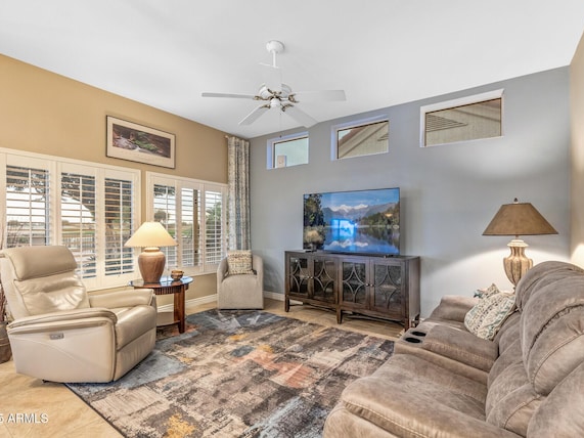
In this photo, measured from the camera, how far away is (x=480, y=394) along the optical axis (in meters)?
1.44

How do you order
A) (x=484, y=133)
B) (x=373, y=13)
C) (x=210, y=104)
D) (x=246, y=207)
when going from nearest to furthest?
(x=373, y=13) < (x=484, y=133) < (x=210, y=104) < (x=246, y=207)

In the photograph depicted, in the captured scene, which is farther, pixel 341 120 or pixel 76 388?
pixel 341 120

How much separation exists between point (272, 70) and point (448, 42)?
1.59 meters

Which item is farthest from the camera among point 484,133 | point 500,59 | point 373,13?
point 484,133

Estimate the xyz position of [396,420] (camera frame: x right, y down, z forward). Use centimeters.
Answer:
(36, 69, 101)

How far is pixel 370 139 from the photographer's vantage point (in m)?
4.31

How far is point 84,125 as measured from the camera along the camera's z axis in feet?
11.8

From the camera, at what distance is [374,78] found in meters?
3.26

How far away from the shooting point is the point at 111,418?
6.49 ft

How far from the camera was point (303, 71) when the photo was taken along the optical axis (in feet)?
10.3

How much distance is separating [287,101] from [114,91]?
7.44 feet

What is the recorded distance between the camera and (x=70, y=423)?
1945 mm

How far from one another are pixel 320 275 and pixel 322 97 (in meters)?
2.33

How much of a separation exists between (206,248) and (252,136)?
2135 millimetres

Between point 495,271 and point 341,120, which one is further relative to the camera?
point 341,120

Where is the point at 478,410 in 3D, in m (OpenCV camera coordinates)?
(0.81, 0.83, 1.27)

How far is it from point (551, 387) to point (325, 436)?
0.78 meters

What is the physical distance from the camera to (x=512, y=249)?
2.79m

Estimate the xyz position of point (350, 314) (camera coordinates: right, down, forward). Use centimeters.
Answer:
(81, 133, 414)

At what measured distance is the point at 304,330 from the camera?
359cm

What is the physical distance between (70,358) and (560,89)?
5.03m

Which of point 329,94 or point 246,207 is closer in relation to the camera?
point 329,94
